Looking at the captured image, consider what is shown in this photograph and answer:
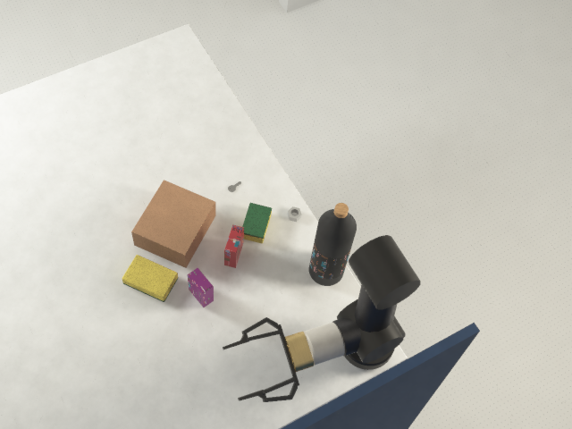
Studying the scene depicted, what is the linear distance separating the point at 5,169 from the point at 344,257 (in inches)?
36.08

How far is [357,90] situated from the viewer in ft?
10.567

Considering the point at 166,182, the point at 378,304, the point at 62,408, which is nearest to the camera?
the point at 378,304

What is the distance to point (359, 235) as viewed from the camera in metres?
2.914

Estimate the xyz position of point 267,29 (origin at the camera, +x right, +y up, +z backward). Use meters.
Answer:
(-0.073, 0.741, -3.342)

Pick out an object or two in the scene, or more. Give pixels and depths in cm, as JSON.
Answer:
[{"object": "sponge", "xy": [256, 222], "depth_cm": 210.0}]

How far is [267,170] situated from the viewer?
7.281ft

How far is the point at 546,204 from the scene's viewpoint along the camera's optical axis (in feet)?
9.928

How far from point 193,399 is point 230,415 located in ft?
0.301

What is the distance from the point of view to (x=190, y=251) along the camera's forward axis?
2.041 m

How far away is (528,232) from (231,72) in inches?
49.60

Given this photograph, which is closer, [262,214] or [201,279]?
[201,279]

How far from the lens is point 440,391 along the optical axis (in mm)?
2658

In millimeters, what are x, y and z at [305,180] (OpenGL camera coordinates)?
(69, 120, -3007)

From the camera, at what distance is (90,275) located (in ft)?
6.689

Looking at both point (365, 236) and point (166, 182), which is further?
point (365, 236)

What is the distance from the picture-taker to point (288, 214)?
7.041 feet

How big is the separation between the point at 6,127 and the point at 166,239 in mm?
584
